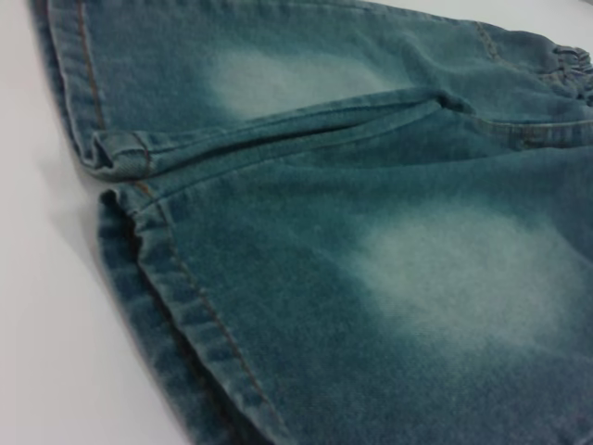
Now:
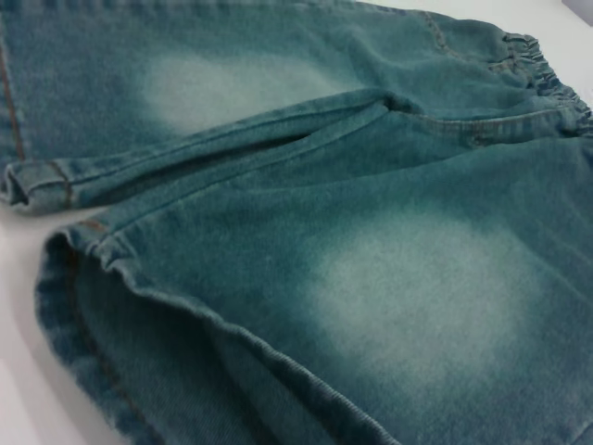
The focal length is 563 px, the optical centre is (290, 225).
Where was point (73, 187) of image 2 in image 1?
[152, 156]
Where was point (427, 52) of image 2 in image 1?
[478, 60]
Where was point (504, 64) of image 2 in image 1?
[554, 75]
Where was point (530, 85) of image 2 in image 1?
[580, 96]
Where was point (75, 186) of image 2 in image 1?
[153, 155]
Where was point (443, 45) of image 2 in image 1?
[494, 54]
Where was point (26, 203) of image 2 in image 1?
[110, 167]
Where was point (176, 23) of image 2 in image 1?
[241, 22]
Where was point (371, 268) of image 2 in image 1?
[416, 250]
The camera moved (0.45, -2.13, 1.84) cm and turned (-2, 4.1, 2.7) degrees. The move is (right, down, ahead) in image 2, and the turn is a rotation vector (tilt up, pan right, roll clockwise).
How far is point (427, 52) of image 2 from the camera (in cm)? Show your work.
Same point in image 1: (478, 60)
Lens distortion: small
Corrected for the turn = (478, 60) rotated by (2, -4.1, -2.7) degrees = (428, 34)
Parallax in y = 34 − 52 = -18 px
Pixels from centre = 34 − 225 = -191 px
Depth = (focal length × move down − pixels from centre × move ahead) / parallax = (563 × (-2.13) − (-191) × 1.84) / (-18) = (-1199.19 − (-351.44)) / (-18) = -847.75 / (-18) = 47.1 cm
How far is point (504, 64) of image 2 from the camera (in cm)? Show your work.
Same point in image 1: (554, 75)
Lens distortion: small
Corrected for the turn = (554, 75) rotated by (2, -4.1, -2.7) degrees = (501, 47)
Parallax in y = 47 − 64 = -17 px
Pixels from centre = 47 − 225 = -178 px
Depth = (focal length × move down − pixels from centre × move ahead) / parallax = (563 × (-2.13) − (-178) × 1.84) / (-17) = (-1199.19 − (-327.52)) / (-17) = -871.67 / (-17) = 51.3 cm
